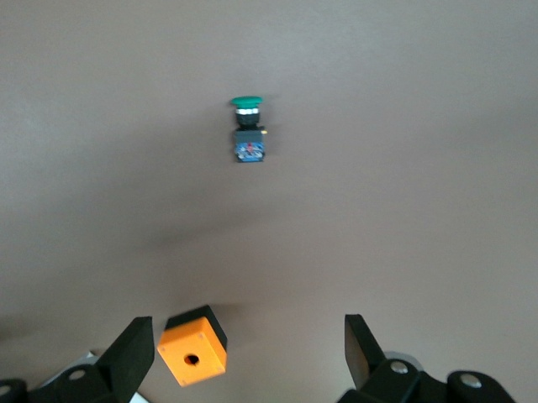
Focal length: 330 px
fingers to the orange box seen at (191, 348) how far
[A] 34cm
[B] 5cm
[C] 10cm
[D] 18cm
A
